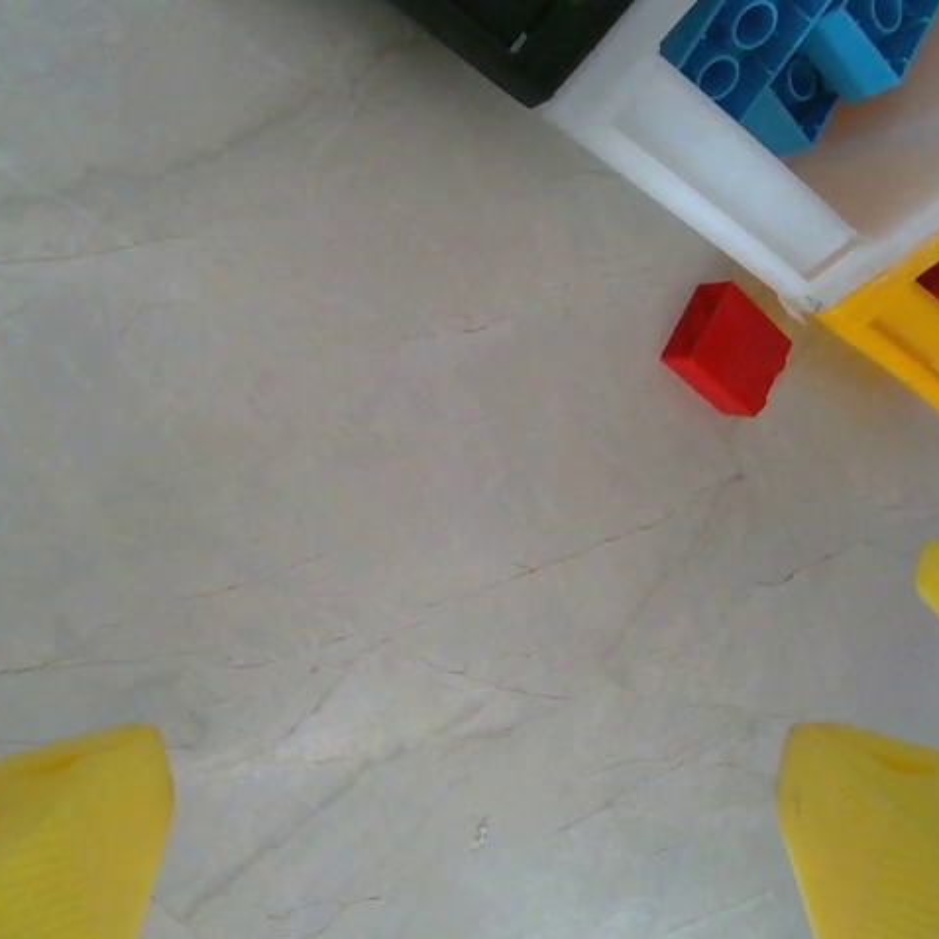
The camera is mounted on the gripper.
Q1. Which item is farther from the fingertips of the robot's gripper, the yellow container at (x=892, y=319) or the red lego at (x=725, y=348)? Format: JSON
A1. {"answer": "yellow container"}

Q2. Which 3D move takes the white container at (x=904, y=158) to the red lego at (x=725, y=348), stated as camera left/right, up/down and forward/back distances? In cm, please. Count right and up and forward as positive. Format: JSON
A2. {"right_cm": -4.8, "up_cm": -5.6, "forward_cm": 2.3}

